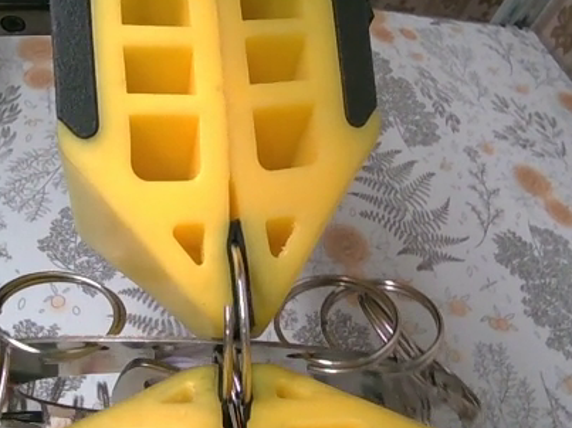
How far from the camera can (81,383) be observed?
327mm

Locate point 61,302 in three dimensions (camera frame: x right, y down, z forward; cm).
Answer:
(-14.7, 5.9, 35.4)

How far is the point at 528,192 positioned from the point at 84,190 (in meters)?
0.554

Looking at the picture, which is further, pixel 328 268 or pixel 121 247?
pixel 328 268

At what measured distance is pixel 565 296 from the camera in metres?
0.495

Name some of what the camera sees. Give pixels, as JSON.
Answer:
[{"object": "flat grey keyring", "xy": [124, 346]}]

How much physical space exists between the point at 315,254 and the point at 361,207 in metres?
0.072

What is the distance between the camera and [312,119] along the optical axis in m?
0.090

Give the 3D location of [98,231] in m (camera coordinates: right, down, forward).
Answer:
(-0.030, 0.003, 0.087)

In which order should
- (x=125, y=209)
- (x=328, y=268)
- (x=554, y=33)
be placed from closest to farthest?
(x=125, y=209), (x=328, y=268), (x=554, y=33)

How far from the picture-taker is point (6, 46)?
47.7cm

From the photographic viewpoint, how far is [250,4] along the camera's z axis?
0.313ft

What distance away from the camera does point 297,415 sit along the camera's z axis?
0.244 feet

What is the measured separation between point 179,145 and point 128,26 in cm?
2.0

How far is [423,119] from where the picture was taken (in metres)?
0.589

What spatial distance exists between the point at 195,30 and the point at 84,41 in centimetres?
1.7

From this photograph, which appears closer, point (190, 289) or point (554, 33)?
point (190, 289)

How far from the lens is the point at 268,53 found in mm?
90
